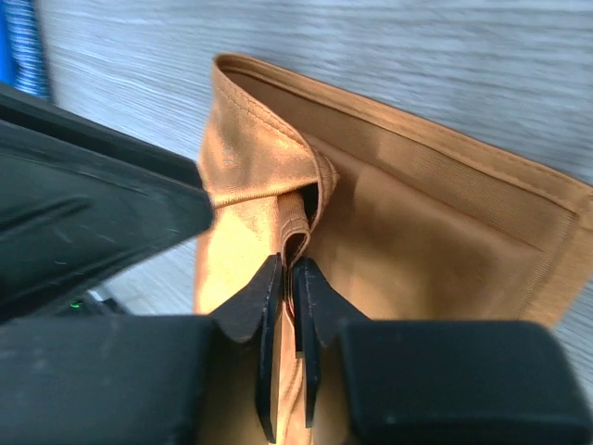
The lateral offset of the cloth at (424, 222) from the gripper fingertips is 0.05 m right.
